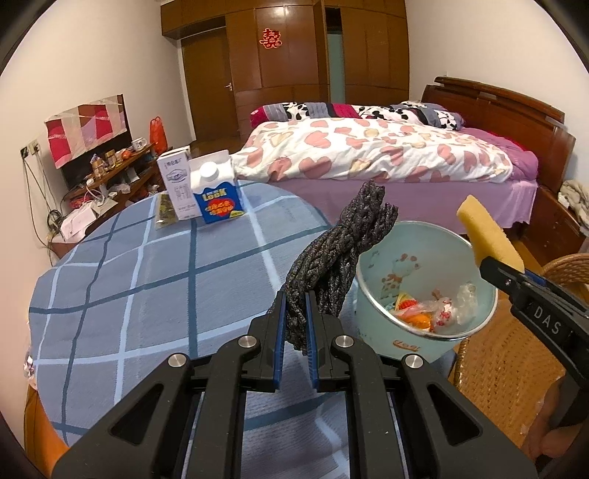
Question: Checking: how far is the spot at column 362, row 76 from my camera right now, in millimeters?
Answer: approx. 2591 millimeters

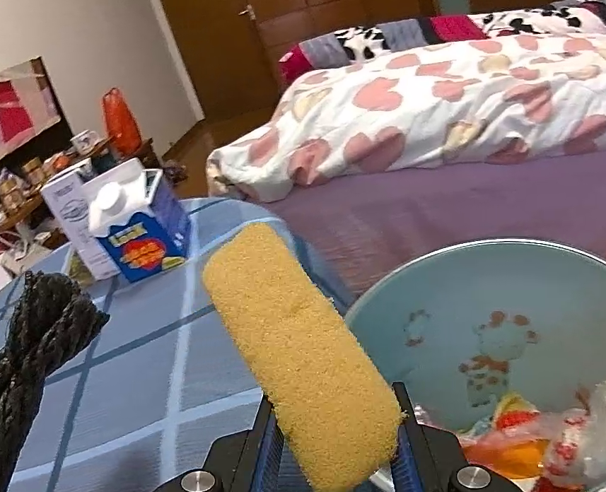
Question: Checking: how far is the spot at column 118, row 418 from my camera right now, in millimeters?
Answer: approx. 262 millimeters

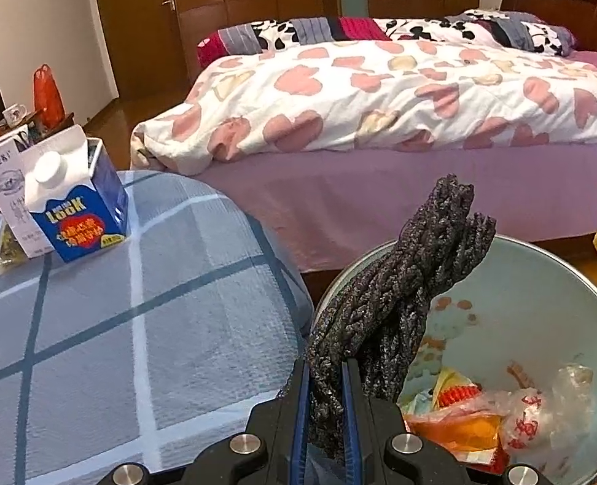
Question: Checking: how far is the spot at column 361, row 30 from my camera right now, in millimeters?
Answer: approx. 1434 millimeters

